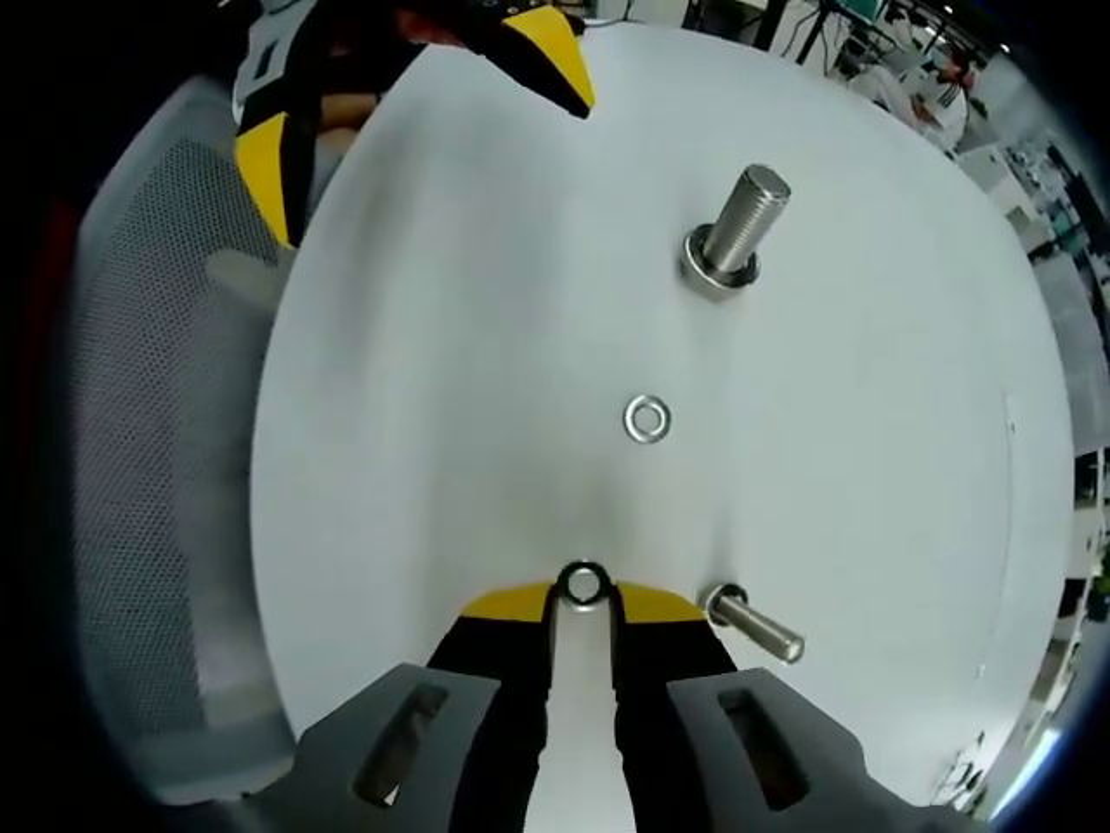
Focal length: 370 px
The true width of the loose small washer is 1.9 centimetres.
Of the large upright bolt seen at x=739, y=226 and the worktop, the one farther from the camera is the worktop.
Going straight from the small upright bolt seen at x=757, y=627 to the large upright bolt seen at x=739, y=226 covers 14.2 centimetres.
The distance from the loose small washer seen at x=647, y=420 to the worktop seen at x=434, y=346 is 9.6 centimetres.
